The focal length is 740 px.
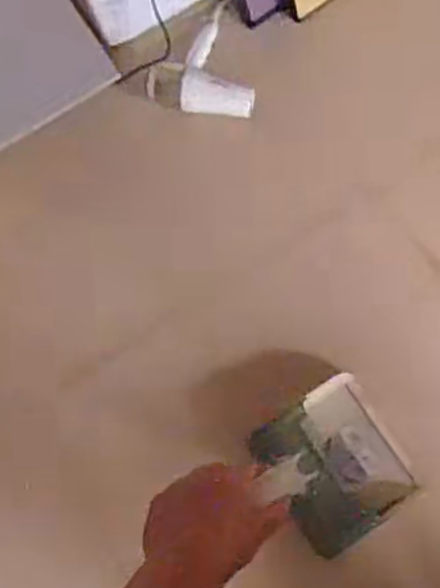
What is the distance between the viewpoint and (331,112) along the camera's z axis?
1.70 meters

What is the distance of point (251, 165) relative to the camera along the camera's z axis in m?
1.67

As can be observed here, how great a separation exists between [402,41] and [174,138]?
54.5 centimetres

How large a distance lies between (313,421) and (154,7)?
85.6 cm

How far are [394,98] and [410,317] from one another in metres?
0.50

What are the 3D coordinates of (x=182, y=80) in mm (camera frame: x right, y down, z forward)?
(-67, -416, 1577)

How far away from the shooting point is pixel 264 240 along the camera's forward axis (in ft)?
5.52

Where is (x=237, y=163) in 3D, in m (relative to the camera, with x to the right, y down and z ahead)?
(0.045, -0.274, 1.668)

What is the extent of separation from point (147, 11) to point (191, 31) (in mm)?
108

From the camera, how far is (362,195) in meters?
1.62

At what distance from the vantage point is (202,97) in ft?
5.15

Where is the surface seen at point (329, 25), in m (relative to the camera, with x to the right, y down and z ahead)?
(0.243, -0.568, 1.677)

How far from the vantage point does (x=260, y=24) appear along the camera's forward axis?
5.457 feet

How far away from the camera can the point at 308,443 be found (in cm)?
127.5

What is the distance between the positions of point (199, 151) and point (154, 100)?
134 millimetres

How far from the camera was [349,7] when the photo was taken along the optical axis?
1.67 m

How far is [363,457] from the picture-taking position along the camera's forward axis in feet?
4.28

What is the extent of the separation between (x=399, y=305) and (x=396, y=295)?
2.4 cm
